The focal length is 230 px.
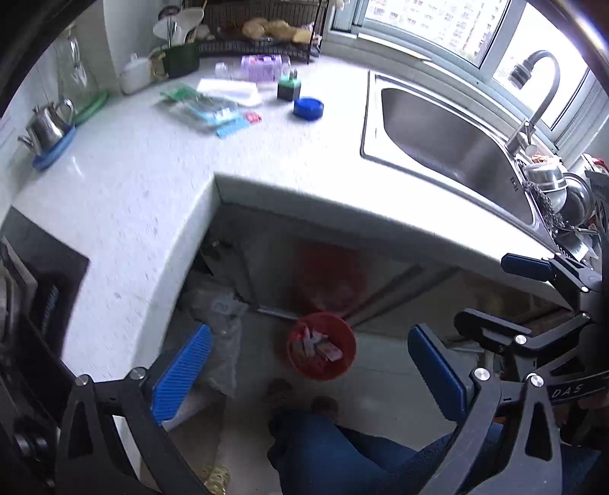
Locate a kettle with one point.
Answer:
[50, 124]

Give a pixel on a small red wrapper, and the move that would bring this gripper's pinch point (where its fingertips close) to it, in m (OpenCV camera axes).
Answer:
[252,118], offset (-0.083, -0.248, 0.180)

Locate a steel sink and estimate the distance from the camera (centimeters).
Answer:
[449,152], 55.1 centimeters

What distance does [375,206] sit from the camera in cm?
25.4

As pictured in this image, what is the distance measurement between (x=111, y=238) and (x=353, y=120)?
15.54 inches

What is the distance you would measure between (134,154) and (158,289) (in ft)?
0.77

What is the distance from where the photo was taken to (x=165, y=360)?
7.4 centimetres

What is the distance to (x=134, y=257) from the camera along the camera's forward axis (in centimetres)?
19.4

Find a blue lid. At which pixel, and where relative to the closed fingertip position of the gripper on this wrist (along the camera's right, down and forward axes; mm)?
(308, 108), offset (3, -257, 173)

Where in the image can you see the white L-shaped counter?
(152,171)

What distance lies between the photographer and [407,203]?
10.07 inches

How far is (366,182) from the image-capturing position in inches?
10.65

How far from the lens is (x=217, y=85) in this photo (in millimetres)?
301

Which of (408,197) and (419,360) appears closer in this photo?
(419,360)

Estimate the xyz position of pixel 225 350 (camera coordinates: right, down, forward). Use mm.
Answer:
(-270, 316, 699)

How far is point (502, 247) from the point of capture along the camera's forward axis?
0.821ft

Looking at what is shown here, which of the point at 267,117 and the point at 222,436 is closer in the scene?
the point at 267,117

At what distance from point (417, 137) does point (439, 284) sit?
17.01 inches

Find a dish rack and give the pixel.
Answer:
[263, 30]

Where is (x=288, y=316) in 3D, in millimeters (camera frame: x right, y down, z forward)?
(-75, 254, 943)

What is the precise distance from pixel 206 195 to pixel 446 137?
63.9 centimetres

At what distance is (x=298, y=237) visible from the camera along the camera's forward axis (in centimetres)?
32.4

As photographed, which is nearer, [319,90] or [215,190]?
[215,190]
